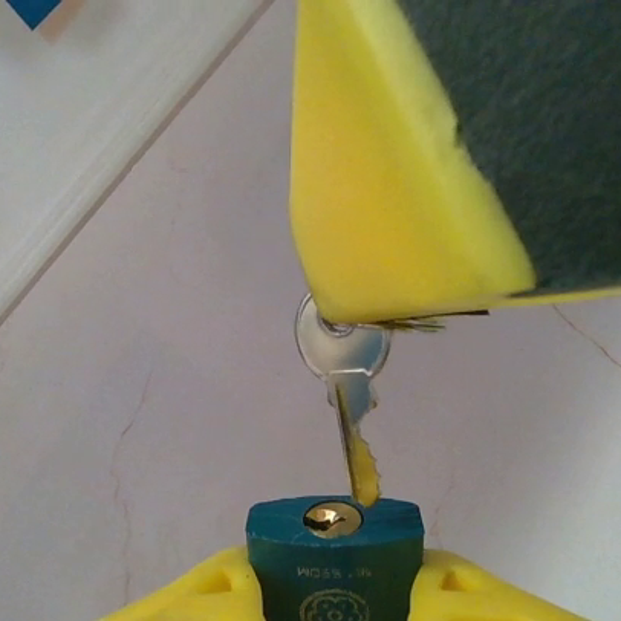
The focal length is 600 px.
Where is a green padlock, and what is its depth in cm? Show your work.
Position in the image: (334, 588)
Edges: (260, 585), (412, 585)
Span in the image = 412 - 260 = 152 px
Physical span ~ 2.1 cm
Depth = focal length * physical span / span in the image = 600 * 2.1 / 152 = 8.3 cm
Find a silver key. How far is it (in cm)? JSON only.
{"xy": [340, 355], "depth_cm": 8.5}
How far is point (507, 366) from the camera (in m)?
0.28
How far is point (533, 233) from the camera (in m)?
0.04
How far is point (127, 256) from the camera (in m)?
0.48
